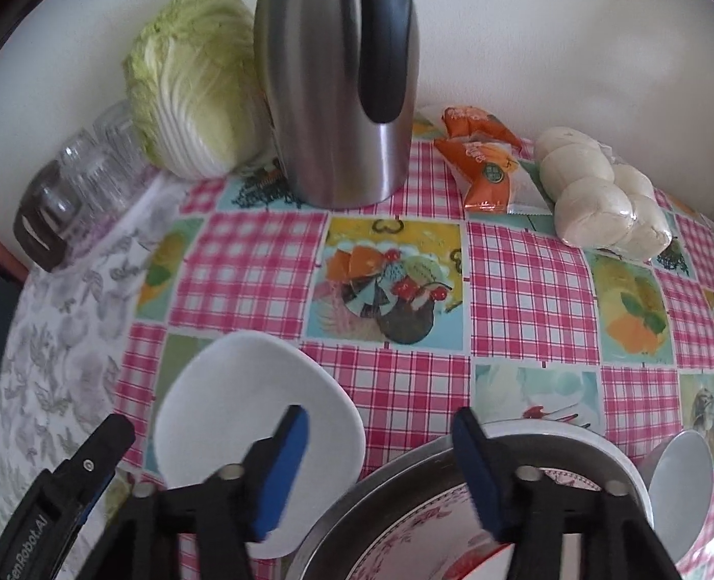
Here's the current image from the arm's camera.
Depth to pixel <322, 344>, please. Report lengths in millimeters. 220 mm.
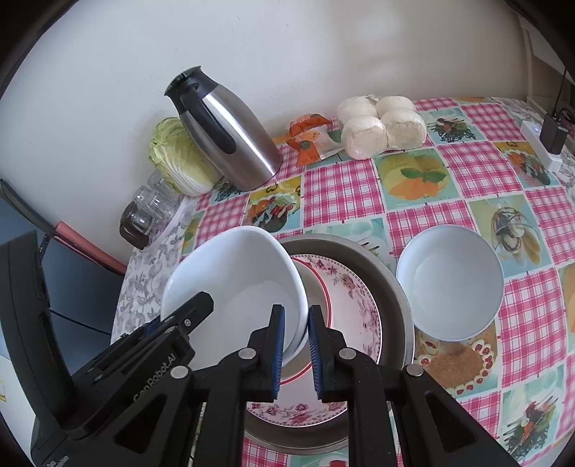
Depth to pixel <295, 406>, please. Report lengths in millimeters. 183 mm.
